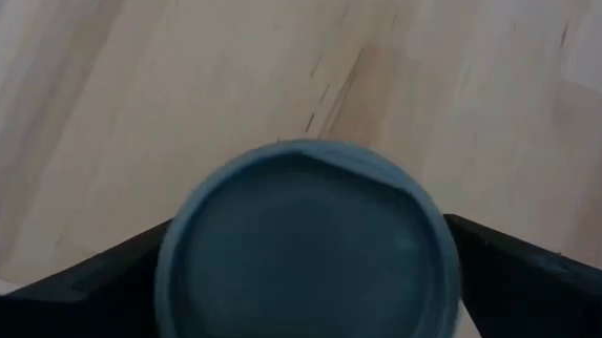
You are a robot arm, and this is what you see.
<question>i need the depth for point <118, 172>
Measure in cm.</question>
<answer>15.3 cm.</answer>
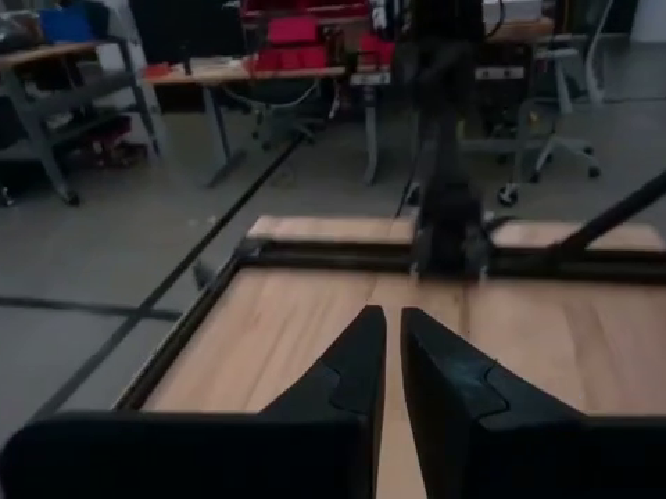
<question>i need the depth for point <611, 108>
Measure in cm.</question>
<answer>409.3 cm.</answer>
